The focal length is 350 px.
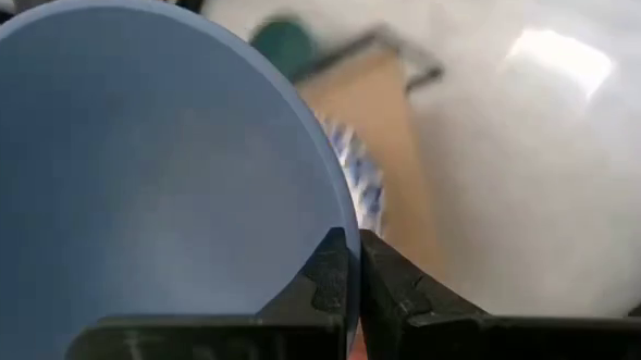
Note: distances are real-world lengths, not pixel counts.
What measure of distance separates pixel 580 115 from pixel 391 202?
23.0 cm

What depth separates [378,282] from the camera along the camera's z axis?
73 mm

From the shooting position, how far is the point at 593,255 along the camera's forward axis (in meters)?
0.37

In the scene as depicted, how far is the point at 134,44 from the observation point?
0.11m

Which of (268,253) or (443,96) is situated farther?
(443,96)

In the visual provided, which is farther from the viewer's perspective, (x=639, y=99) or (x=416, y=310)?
(x=639, y=99)

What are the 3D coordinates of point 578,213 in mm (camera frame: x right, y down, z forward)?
(278, 36, 376)

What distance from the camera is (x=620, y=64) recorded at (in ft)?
1.16

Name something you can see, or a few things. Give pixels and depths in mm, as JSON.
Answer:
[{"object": "slate-blue round bowl", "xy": [151, 171], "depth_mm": 147}]

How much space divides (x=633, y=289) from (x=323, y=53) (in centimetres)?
49.1

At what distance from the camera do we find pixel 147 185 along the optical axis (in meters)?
0.15

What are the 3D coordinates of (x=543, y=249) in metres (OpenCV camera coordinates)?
(0.253, 0.079, 0.396)

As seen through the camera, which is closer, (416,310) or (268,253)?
(416,310)

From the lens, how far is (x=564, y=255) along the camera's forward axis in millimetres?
384

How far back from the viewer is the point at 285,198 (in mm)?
134

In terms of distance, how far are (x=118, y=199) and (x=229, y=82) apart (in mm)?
76

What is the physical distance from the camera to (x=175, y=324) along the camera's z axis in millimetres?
34

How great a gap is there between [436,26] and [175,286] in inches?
17.80
